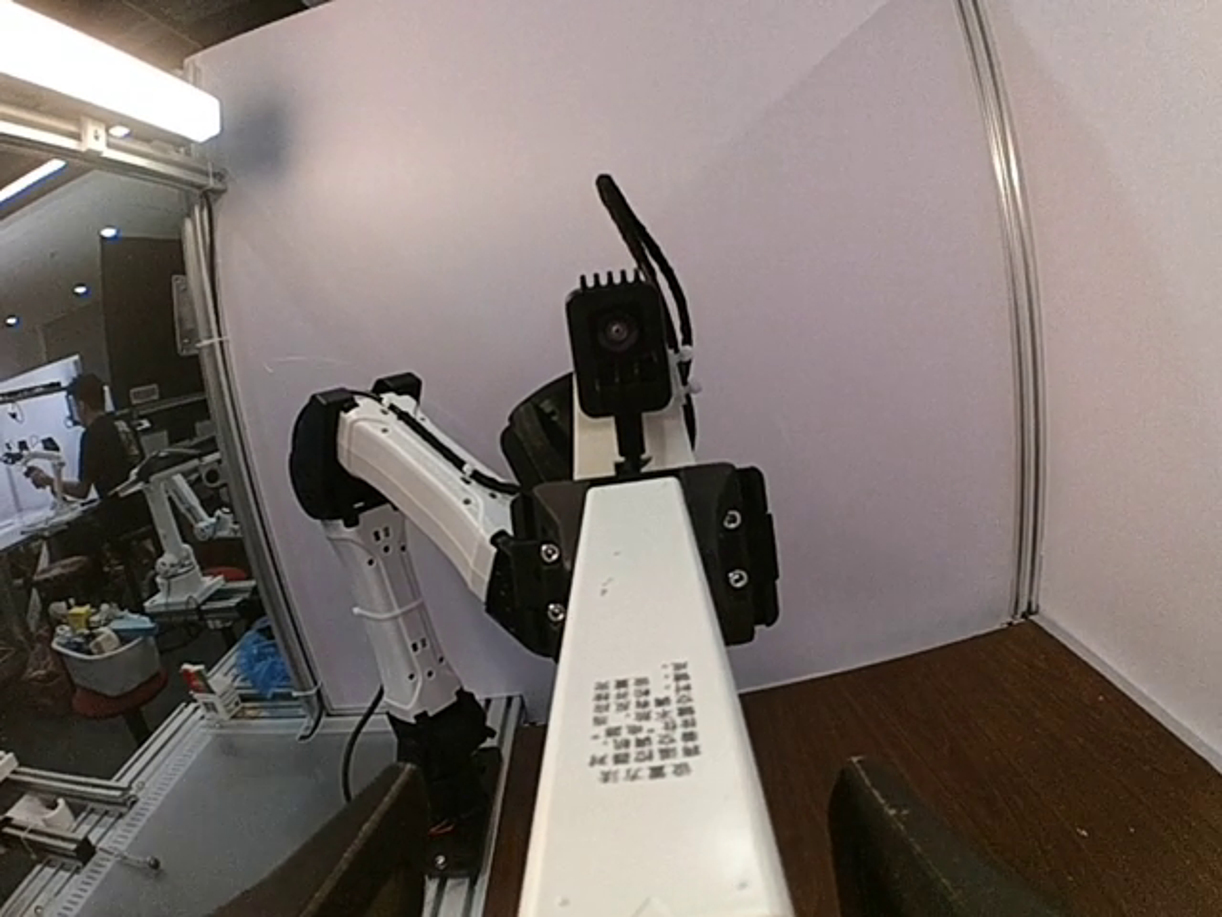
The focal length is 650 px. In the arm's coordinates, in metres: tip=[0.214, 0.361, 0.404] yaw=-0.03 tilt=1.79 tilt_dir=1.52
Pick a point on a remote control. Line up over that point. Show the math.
Remote control: pixel (650, 746)
Where the gripper would land: (630, 800)
Gap right in the picture: about 0.004 m
Gap up in the picture: about -0.009 m, ignoring height (the point only appears above the landing spot because of the viewpoint)
Picture right, in the arm's axes = (cos(yaw), sin(yaw)) = (cos(-0.03), sin(-0.03)) = (1.000, -0.030)
Picture up, in the arm's axes = (-sin(yaw), cos(yaw)) = (0.030, 1.000)
Move = gap right * picture right + gap up * picture up = 0.004 * (1.000, -0.030) + (-0.009) * (0.030, 1.000) = (0.004, -0.009) m
Target = tip + move = (0.214, 0.361) + (0.004, -0.009) = (0.218, 0.352) m
Distance to move = sqrt(0.004^2 + (-0.009)^2) = 0.010 m
Already lined up (within 0.02 m)? 0.010 < 0.02, so yes
